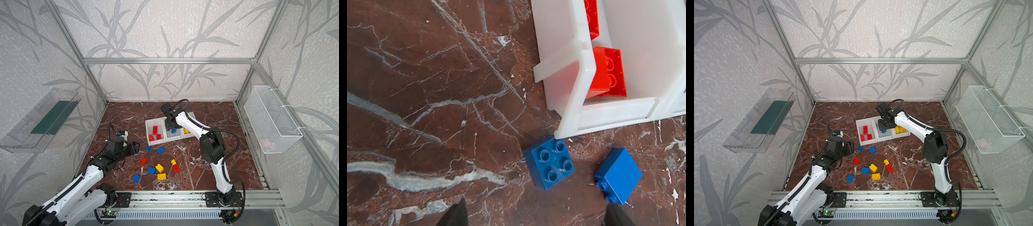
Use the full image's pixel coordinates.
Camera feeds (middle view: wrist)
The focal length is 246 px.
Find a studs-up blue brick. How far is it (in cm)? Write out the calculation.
Pixel: (548, 163)
Opposite edges: (531, 172), (568, 152)
Apparent size = sqrt((568 - 531)^2 + (172 - 152)^2) = 42 px
Real size ≈ 3.6 cm
Distance = focal length * real size / apparent size = 246 * 3.6 / 42 = 21.1 cm
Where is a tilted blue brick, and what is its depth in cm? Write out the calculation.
Pixel: (617, 175)
Opposite edges: (605, 194), (632, 158)
Apparent size = sqrt((632 - 605)^2 + (194 - 158)^2) = 45 px
Real size ≈ 4.3 cm
Distance = focal length * real size / apparent size = 246 * 4.3 / 45 = 23.5 cm
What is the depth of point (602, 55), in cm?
18.9
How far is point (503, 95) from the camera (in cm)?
21.8
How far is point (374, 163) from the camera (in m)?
0.166
